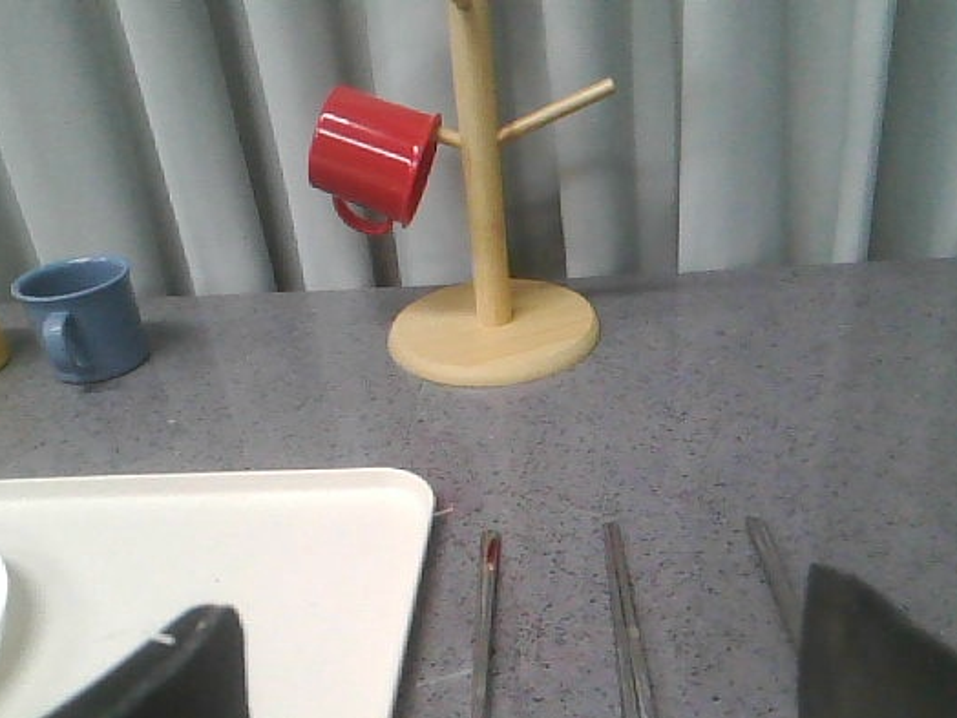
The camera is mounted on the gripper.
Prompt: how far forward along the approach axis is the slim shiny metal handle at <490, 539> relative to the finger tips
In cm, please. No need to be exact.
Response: 30 centimetres.

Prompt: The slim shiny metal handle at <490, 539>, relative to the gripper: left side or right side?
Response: Left.

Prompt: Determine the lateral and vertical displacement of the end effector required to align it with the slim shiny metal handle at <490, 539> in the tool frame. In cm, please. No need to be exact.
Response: 2 centimetres left / 14 centimetres down.

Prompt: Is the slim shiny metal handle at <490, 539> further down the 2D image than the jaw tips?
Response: No.

